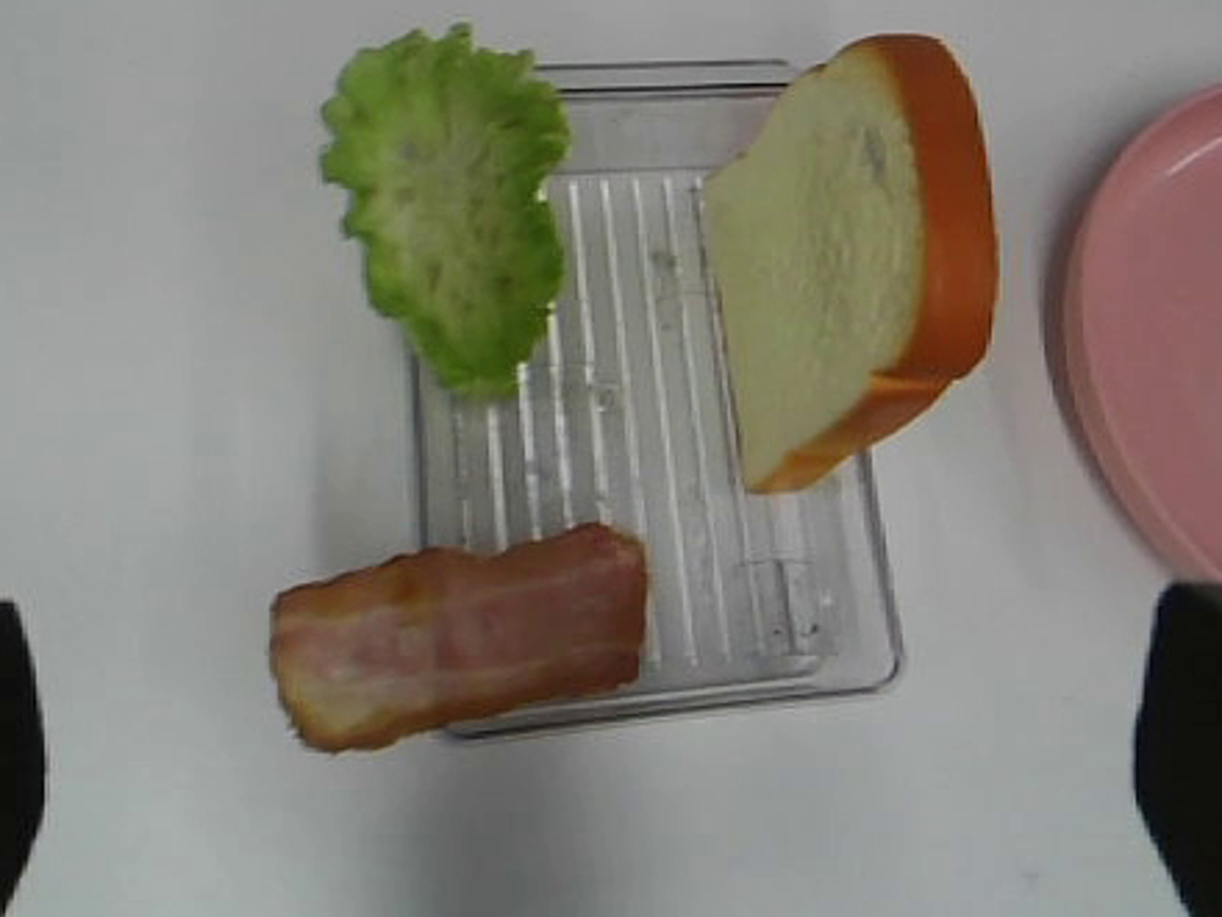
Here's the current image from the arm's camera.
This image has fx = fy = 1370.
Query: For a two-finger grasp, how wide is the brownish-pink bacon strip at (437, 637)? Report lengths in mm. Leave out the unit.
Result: 46
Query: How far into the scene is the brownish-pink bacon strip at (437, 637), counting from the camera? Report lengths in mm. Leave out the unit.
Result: 360
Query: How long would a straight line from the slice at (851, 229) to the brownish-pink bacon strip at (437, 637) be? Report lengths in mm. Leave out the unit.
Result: 153
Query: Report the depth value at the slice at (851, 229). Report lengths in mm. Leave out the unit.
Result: 360
